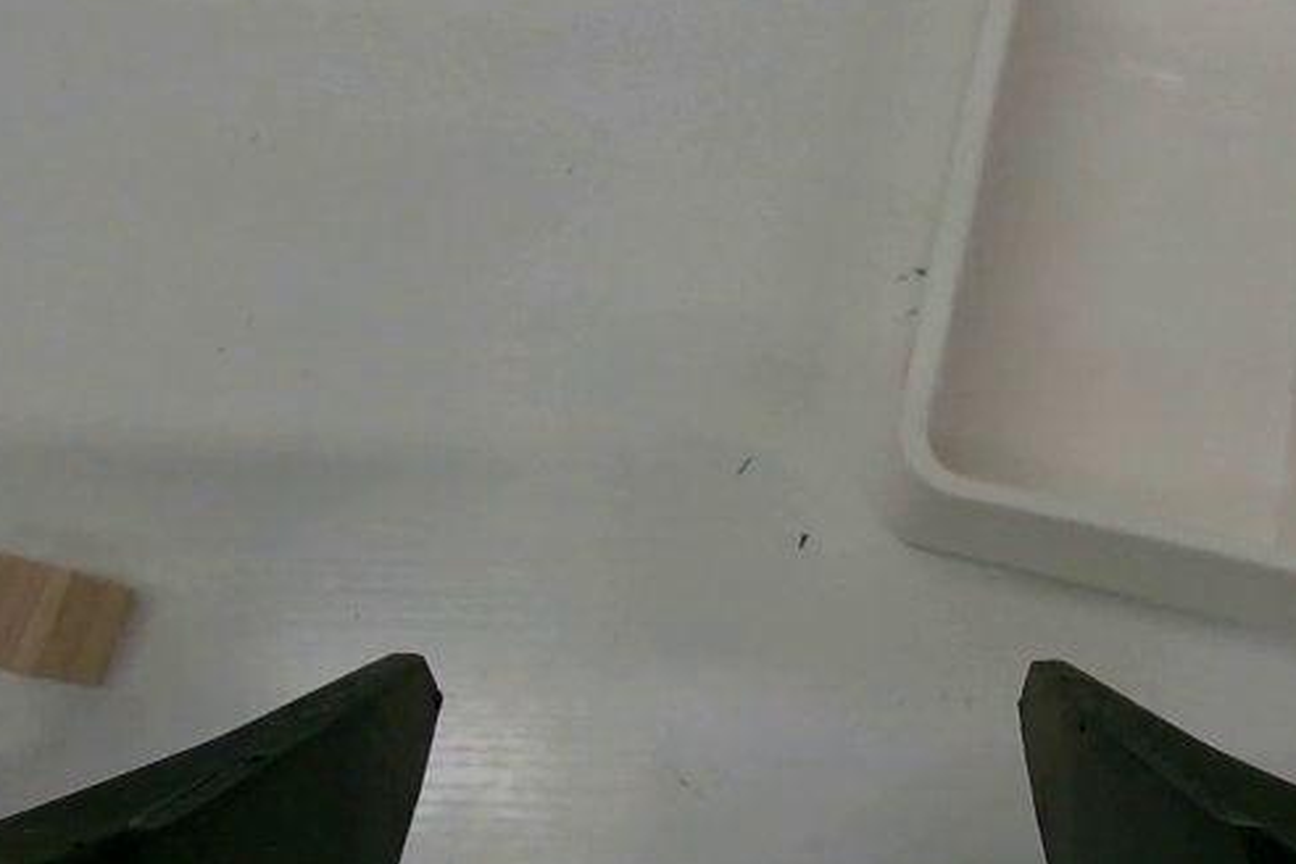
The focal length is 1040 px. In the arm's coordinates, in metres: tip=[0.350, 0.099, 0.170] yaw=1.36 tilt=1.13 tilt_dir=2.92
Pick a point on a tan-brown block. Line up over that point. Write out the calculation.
Tan-brown block: pixel (30, 617)
Spot straight below the gripper: (736, 757)
Error right in the image ~ -0.187 m
Error up in the image ~ 0.034 m
Image right, in the arm's axes = (cos(yaw), sin(yaw)) = (cos(1.36), sin(1.36)) = (0.209, 0.978)
Image up, in the arm's axes = (-sin(yaw), cos(yaw)) = (-0.978, 0.209)
Move = error right * image right + error up * image up = -0.187 * (0.209, 0.978) + 0.034 * (-0.978, 0.209) = (-0.072, -0.176) m
Goal = tip + move = (0.350, 0.099) + (-0.072, -0.176) = (0.278, -0.077) m
Distance to move = sqrt((-0.072)**2 + (-0.176)**2) = 0.190 m
Already lined up (within 0.02 m)? 0.190 >= 0.02, so no
